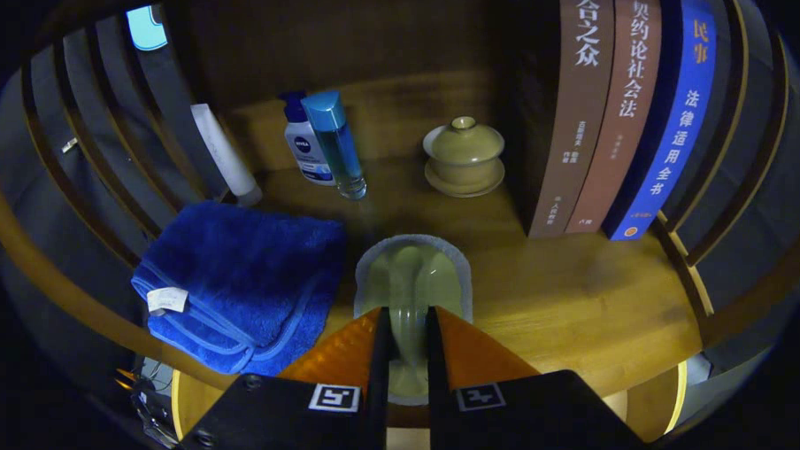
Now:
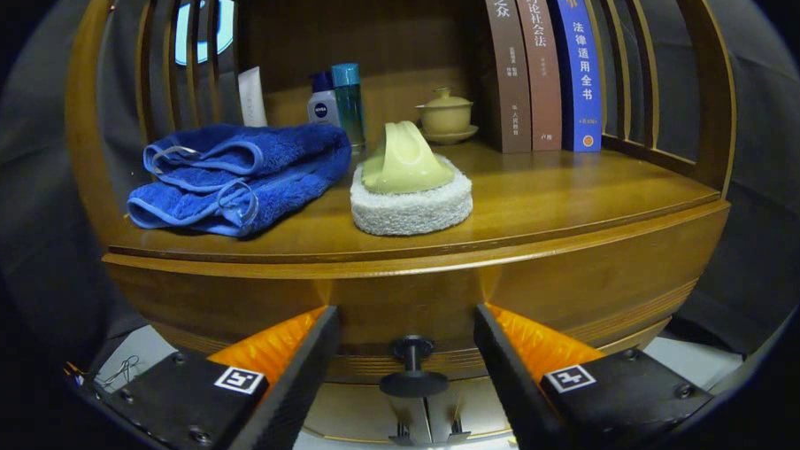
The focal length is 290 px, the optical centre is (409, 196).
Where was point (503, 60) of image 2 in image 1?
[563, 138]
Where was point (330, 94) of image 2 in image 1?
[309, 129]
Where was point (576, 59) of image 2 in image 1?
[667, 147]
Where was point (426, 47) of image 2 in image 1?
[441, 38]
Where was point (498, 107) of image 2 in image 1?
[537, 192]
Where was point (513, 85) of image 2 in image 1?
[566, 174]
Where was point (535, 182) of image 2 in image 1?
[544, 337]
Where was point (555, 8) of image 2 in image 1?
[673, 58]
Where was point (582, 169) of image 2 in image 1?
[604, 303]
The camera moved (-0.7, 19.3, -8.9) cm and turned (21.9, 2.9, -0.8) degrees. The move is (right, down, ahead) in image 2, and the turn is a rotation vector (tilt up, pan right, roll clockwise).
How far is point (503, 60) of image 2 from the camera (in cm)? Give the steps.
Same point in image 1: (563, 138)
Lens distortion: too large to triangulate
Depth ≈ 26.8 cm
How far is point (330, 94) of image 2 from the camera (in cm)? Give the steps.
Same point in image 1: (309, 129)
Lens distortion: too large to triangulate
Depth ≈ 37.7 cm
